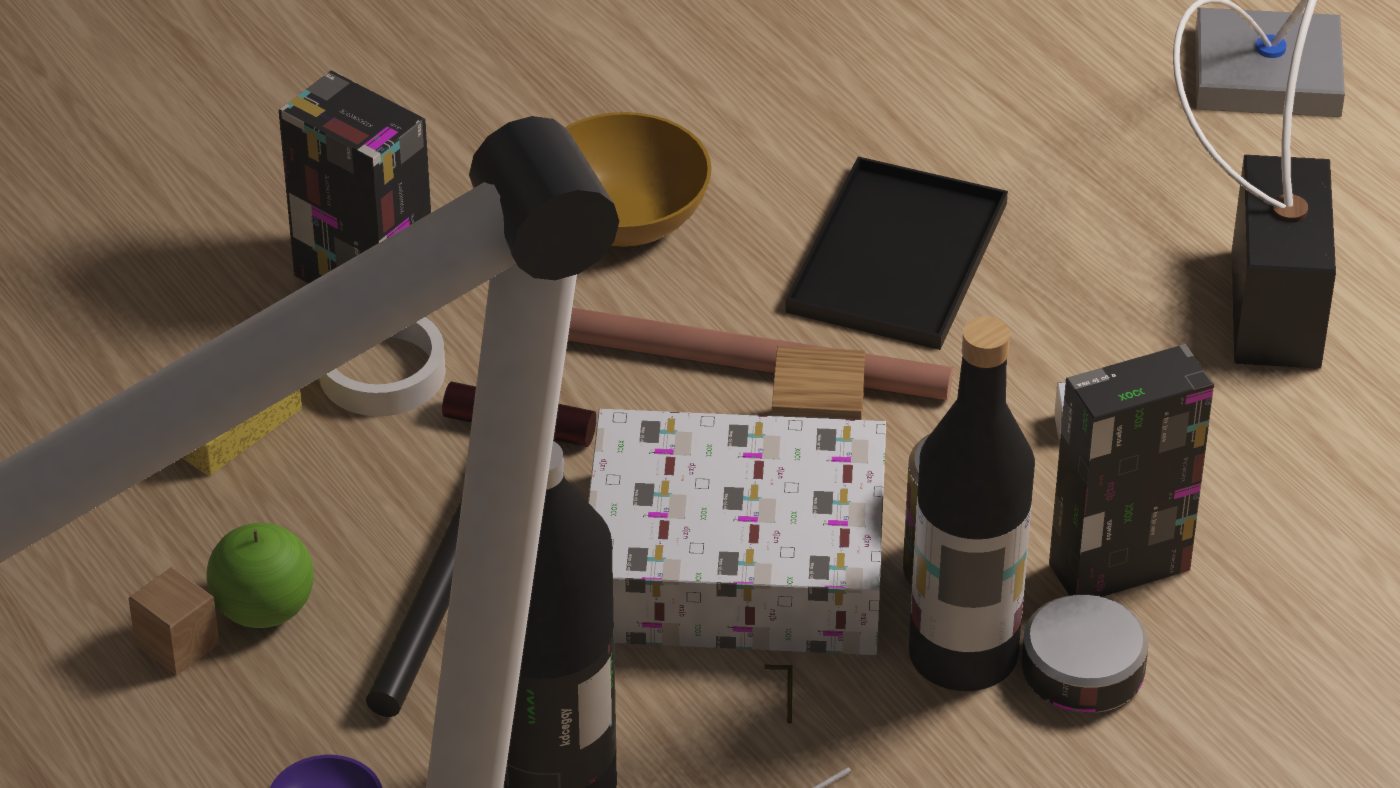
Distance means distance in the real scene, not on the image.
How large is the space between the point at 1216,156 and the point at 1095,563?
344 mm

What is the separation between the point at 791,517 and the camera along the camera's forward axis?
2709mm

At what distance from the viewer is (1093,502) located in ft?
8.76

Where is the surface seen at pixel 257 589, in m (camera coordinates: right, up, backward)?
(-0.303, -0.134, -2.677)

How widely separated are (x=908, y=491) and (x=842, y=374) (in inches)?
5.82

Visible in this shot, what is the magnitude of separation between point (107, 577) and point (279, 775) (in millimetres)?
239

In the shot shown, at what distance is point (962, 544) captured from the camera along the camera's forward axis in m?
2.58

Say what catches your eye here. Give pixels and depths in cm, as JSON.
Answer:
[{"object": "box", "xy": [349, 172], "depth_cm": 285.8}, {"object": "tray", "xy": [897, 252], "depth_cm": 300.1}]

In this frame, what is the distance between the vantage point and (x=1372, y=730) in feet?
8.72

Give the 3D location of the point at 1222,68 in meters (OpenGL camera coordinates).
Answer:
(0.417, 0.260, -3.124)

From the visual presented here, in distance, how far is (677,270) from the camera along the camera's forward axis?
299.0 cm

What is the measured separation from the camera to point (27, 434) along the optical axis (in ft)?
9.38

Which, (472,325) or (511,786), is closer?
(511,786)

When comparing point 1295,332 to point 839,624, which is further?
point 1295,332

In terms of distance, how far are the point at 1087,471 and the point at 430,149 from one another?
69.5cm

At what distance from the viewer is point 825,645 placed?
2701 mm

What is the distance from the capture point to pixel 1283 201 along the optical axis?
9.482 feet

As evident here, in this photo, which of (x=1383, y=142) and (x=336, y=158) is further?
(x=1383, y=142)
